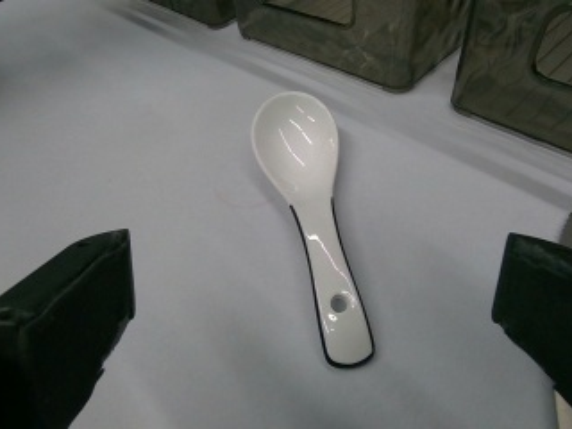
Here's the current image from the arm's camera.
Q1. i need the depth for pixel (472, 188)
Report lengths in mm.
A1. 173 millimetres

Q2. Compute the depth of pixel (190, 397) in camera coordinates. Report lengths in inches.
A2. 5.2 inches

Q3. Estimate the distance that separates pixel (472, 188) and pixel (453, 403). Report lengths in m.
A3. 0.092 metres

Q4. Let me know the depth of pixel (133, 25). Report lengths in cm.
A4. 34.9 centimetres

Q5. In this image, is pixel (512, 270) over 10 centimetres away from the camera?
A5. nope

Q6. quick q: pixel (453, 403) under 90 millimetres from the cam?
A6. nope

